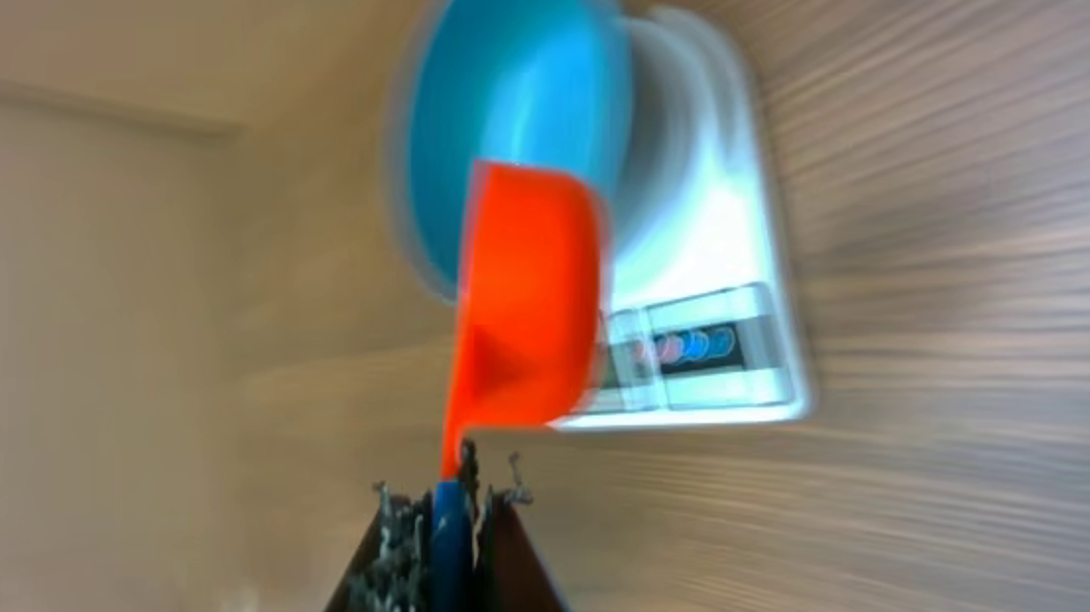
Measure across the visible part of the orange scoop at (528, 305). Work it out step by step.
Physical size ≈ 5.0 cm
Edge pixels: (516, 425), (542, 170)
Size in the image = √((542 - 516)² + (425 - 170)²) = 256 px
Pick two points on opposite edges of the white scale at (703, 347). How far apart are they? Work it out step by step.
Physical size ≈ 20.6 cm
Edge pixels: (662, 8), (683, 423)
Size in the image = √((683 - 662)² + (423 - 8)²) = 416 px
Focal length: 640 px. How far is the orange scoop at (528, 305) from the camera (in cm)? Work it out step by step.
Distance = focal length × physical size / size in the image = 640 × 5.0 / 256 = 12.5 cm
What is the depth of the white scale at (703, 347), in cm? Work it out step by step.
Distance = focal length × physical size / size in the image = 640 × 20.6 / 416 = 31.7 cm
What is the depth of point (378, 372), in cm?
61.2
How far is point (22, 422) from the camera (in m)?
0.831
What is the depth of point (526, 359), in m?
0.115
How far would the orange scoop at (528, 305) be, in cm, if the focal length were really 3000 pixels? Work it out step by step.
Distance = focal length × physical size / size in the image = 3000 × 5.0 / 256 = 58.6 cm
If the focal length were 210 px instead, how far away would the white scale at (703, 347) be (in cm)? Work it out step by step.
Distance = focal length × physical size / size in the image = 210 × 20.6 / 416 = 10.4 cm
